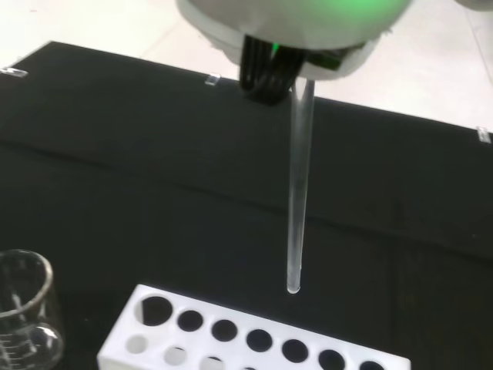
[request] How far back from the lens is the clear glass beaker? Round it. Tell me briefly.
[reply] The depth of the clear glass beaker is 38 centimeters.
